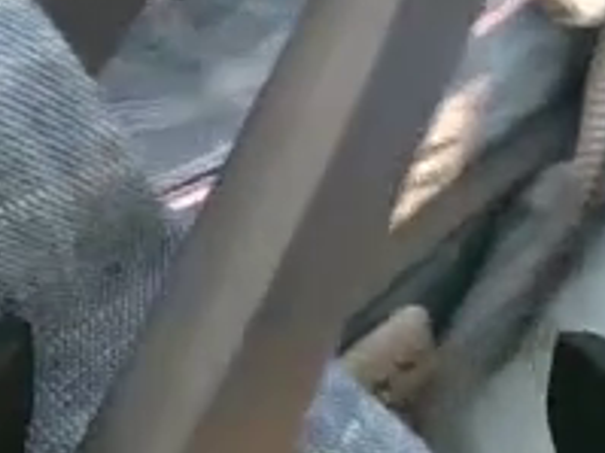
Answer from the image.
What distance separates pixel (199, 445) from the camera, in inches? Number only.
3.4
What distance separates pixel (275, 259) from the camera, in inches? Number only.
3.5
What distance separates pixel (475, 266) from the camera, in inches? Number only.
7.7
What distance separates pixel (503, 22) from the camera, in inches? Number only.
7.9
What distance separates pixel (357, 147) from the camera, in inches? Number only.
3.6
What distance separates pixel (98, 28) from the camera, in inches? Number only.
4.2
